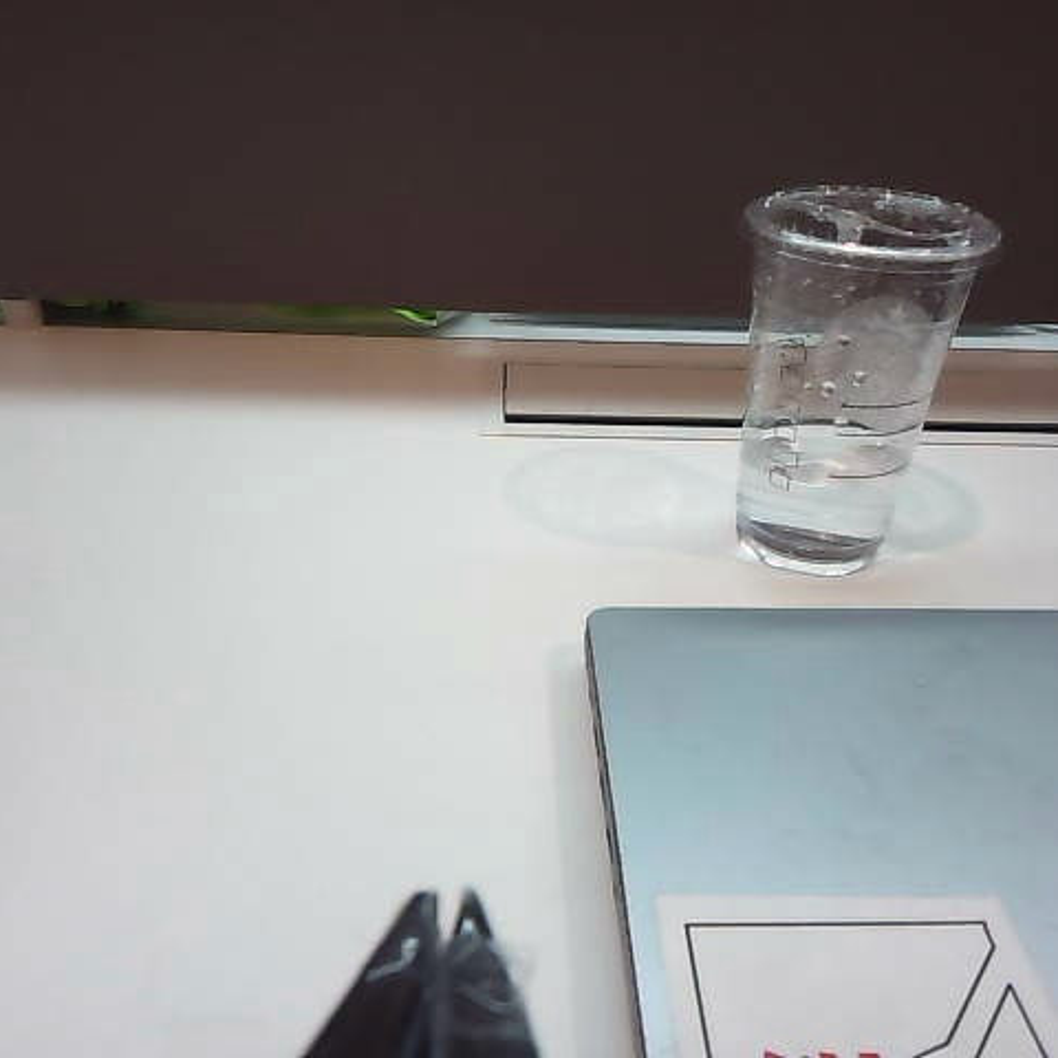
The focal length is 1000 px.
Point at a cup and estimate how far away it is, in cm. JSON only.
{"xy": [865, 270], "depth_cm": 35.9}
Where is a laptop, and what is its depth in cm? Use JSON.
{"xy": [825, 772], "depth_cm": 30.4}
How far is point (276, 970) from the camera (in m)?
0.261
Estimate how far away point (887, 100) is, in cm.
59.8
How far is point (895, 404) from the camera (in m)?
0.392
